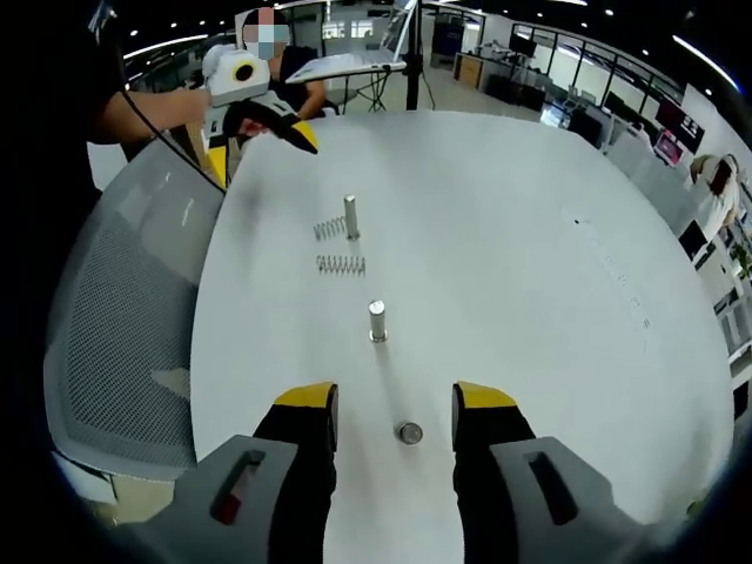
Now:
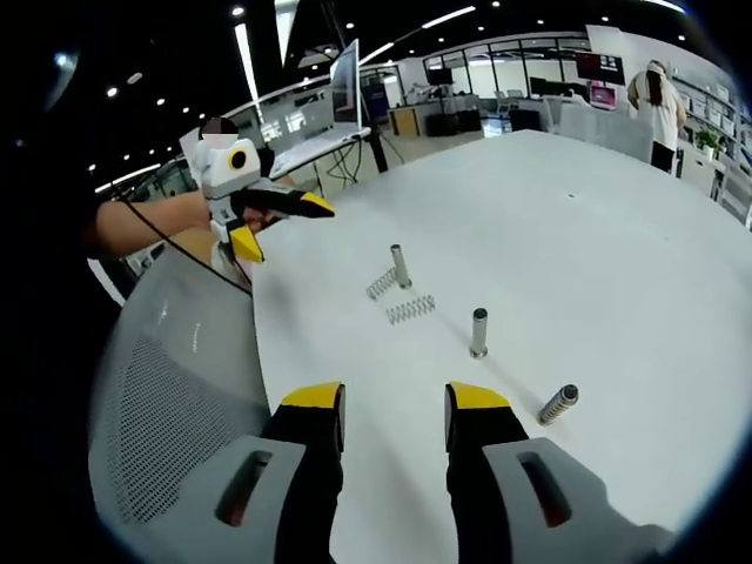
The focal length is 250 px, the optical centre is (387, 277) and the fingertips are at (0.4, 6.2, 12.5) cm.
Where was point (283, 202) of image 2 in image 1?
[277, 124]
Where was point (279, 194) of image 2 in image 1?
[275, 114]
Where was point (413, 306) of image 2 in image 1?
[344, 262]
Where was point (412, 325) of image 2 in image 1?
[336, 281]
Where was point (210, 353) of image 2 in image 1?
[172, 238]
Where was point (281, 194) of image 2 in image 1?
[277, 115]
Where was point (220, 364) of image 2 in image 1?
[178, 250]
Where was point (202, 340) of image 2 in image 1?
[169, 226]
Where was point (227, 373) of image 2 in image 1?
[182, 259]
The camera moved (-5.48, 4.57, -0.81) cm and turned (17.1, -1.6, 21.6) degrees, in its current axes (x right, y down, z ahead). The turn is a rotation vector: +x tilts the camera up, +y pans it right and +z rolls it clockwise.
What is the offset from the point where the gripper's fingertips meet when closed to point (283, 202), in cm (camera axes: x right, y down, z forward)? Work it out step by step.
Same point in image 1: (277, 124)
Lens distortion: too large to triangulate
Estimated depth ≈ 28.3 cm
Right of the camera ≈ -13.0 cm
Down from the camera ≈ -9.3 cm
From the fingertips = (right, down, depth) - fingertips = (-13.0, -9.3, 28.3) - (0.4, 6.2, 12.5) = (-13.4, -15.5, 15.8) cm
Between the fingers? no
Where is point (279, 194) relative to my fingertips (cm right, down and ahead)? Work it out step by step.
Same point in image 1: (275, 114)
Lens distortion: too large to triangulate
Estimated depth ≈ 28.1 cm
Right of the camera ≈ -13.7 cm
Down from the camera ≈ -10.4 cm
From the fingertips = (right, down, depth) - fingertips = (-13.7, -10.4, 28.1) - (0.4, 6.2, 12.5) = (-14.1, -16.6, 15.6) cm
Between the fingers? no
